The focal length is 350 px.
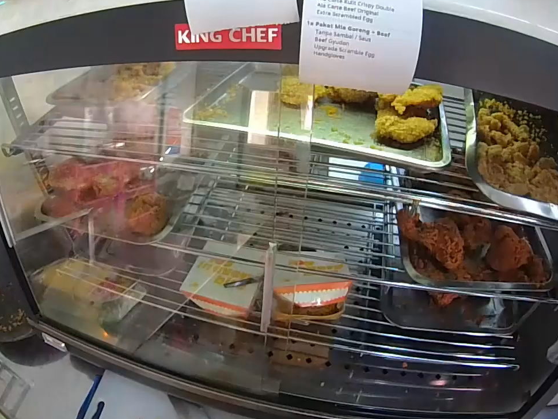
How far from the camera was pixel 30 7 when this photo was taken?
0.241 metres

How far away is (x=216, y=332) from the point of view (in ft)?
1.832

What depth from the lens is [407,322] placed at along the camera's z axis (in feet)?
1.672

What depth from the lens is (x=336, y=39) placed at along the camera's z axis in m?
0.207

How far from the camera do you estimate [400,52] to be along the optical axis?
0.672ft

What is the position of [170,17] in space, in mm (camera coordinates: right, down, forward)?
(-78, -144, 227)

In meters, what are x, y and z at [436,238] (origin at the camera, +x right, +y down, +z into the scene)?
(0.203, 0.037, 0.422)

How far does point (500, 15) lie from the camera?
18.1cm

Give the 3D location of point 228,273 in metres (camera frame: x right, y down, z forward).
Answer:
(-0.074, 0.095, 0.516)

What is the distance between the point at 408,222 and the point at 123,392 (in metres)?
0.557

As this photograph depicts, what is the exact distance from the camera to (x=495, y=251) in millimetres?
416

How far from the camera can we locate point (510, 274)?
1.325 ft

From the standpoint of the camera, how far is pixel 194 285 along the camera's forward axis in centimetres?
49.1
